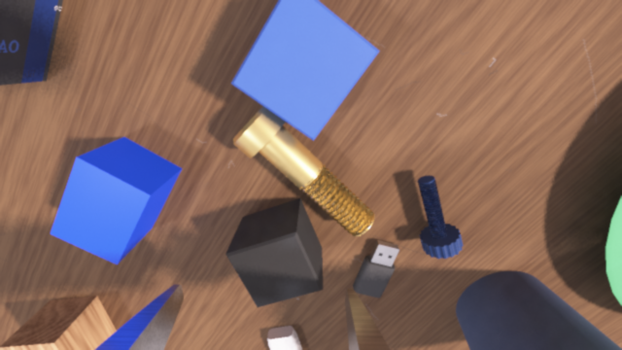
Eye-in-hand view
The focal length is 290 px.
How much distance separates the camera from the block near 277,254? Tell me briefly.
About 4.9 inches.
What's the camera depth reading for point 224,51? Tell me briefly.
Close to 4.9 inches.
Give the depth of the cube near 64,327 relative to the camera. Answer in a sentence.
Its depth is about 6.2 inches.
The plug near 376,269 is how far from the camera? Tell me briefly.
Somewhere near 6.2 inches.
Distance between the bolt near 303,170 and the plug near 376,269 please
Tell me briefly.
roughly 2.9 inches
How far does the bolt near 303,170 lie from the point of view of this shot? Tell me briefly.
About 4.8 inches from the camera.
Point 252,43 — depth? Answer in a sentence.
I'd say 4.8 inches.
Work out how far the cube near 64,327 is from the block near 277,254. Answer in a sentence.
That's roughly 5.3 inches.
